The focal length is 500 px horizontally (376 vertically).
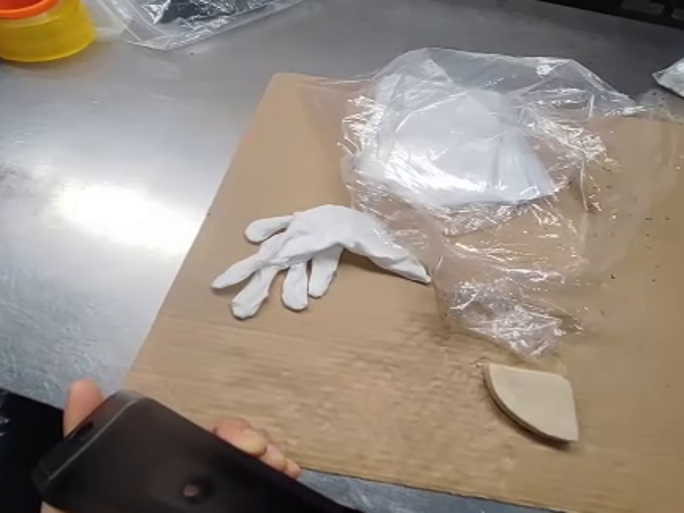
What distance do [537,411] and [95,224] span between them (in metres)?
0.355

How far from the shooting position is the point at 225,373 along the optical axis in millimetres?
325

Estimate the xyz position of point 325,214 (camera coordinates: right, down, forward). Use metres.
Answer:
(-0.013, -0.041, 0.369)

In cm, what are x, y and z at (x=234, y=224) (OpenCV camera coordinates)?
(-8.4, -3.3, 38.7)

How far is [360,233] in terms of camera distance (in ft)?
1.194

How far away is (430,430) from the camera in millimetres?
319

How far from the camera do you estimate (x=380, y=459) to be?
306 millimetres

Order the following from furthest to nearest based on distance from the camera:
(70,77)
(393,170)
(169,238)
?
(70,77) → (393,170) → (169,238)

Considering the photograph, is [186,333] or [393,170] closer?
[186,333]

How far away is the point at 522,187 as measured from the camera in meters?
0.421

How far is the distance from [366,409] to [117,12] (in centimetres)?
54.8

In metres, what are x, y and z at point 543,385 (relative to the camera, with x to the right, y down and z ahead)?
(0.127, 0.108, 0.325)

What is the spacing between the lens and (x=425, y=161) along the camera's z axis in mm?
419

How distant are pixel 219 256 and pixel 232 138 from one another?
15.9 centimetres

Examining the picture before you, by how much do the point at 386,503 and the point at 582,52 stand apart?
1.933ft

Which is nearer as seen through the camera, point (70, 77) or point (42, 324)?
point (42, 324)

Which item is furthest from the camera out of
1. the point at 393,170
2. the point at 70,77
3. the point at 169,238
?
the point at 70,77

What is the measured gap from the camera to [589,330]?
1.179 feet

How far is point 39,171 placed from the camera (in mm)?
406

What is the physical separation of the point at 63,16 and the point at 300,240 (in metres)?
0.388

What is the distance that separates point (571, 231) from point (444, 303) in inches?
6.06

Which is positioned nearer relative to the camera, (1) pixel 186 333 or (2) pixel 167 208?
(1) pixel 186 333

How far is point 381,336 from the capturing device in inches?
13.74
